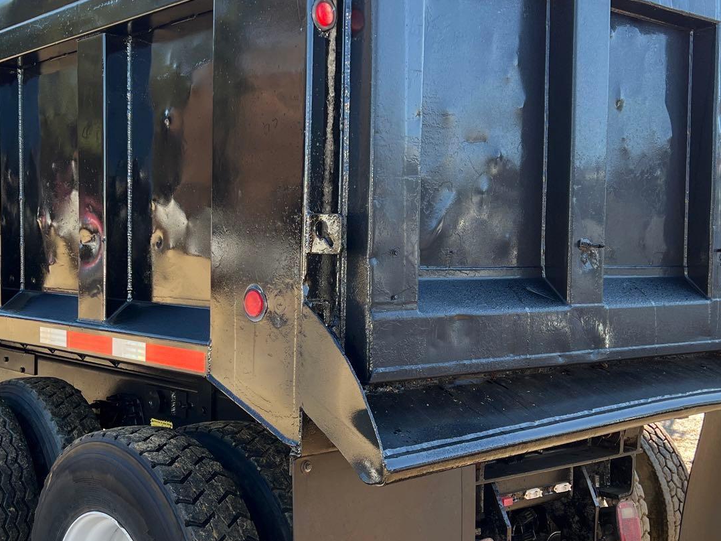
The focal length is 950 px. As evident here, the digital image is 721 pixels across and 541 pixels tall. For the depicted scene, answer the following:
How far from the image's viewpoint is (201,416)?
350 cm

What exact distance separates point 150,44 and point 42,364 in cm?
185

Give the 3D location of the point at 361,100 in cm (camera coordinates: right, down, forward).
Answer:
(0, -44, 250)

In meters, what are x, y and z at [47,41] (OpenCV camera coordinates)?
(-1.20, -0.88, 3.56)

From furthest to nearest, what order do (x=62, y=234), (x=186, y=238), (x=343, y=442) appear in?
(x=62, y=234) → (x=186, y=238) → (x=343, y=442)

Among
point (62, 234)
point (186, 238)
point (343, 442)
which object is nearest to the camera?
point (343, 442)

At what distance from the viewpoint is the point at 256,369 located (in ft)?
8.56

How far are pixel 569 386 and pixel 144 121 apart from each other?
168 centimetres

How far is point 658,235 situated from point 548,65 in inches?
32.2

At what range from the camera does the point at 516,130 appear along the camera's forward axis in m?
3.06

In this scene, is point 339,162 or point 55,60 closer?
point 339,162

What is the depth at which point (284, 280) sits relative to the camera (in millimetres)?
2524

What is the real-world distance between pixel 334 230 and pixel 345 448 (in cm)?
56

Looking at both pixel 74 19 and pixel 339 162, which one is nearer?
pixel 339 162

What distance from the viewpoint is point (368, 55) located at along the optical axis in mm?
2498

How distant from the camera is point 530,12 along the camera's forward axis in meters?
3.11

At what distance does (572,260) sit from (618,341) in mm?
358

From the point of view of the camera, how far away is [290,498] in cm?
283

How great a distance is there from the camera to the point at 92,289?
3418 mm

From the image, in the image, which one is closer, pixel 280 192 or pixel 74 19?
pixel 280 192

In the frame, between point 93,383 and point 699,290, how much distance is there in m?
2.46

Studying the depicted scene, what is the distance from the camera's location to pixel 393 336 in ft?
8.30

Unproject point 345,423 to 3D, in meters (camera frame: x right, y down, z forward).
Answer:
(-0.04, 0.38, 2.36)
